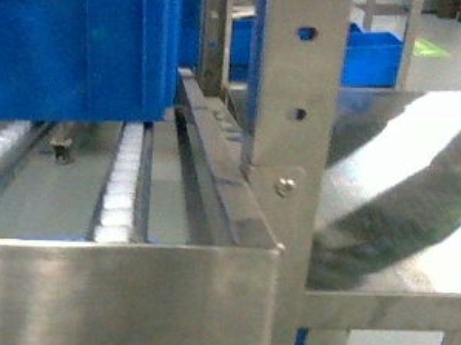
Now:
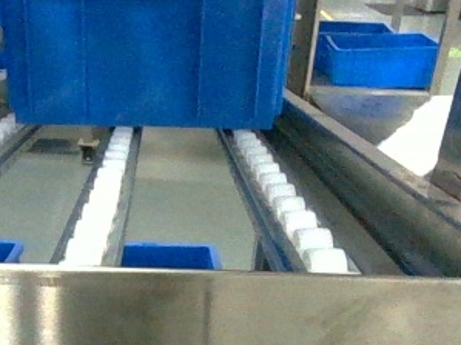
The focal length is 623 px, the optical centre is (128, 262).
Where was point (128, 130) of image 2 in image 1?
[24, 124]
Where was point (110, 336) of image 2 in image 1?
out of view
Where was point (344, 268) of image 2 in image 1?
[120, 242]
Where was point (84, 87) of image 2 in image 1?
out of view
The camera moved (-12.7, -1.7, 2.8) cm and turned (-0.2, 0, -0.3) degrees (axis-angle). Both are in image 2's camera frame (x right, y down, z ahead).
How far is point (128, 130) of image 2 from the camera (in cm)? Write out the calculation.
Match in image 1: (24, 124)
Lens distortion: small
With the camera's turn undone = (24, 124) rotated by (0.2, 0, 0.3) degrees = (25, 121)
Shift in x = 25 - 128 = -103 px
Pixels from centre = 25 - 128 = -103 px
Depth = (focal length * move right - pixels from centre * move ahead) / shift = (623 * (-12.7) - (-103) * 2.8) / (-103) = (-7912.1 - (-288.4)) / (-103) = -7623.7 / (-103) = 74.0 cm
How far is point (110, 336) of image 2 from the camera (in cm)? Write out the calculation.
Match in image 1: out of view, so can't triangulate
Estimated depth ~ 29.0 cm
